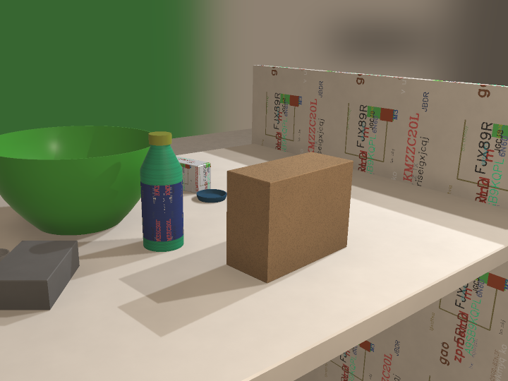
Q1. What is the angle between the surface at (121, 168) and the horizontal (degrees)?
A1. 80

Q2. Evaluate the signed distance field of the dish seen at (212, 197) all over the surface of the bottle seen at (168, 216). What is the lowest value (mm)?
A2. 163

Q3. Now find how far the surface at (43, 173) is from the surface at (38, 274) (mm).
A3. 160

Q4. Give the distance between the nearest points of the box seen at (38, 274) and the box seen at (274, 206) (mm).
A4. 184

